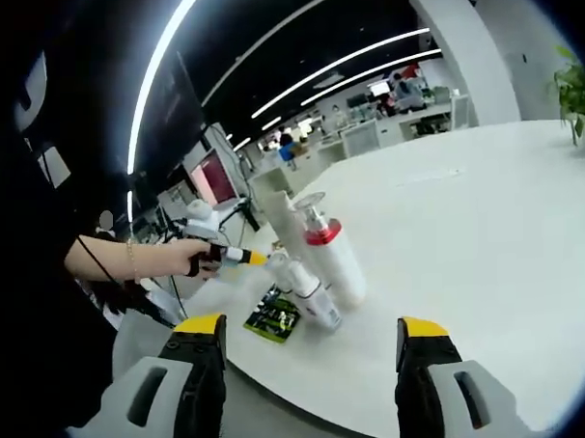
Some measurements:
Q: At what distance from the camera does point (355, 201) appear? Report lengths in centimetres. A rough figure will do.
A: 59 cm
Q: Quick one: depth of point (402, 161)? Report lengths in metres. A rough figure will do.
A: 0.70 m
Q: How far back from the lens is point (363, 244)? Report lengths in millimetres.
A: 388 mm
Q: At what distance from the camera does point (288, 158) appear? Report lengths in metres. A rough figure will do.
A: 3.19 m
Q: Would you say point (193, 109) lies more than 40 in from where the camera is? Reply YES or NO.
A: NO
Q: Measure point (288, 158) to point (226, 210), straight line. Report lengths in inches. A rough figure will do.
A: 102 in
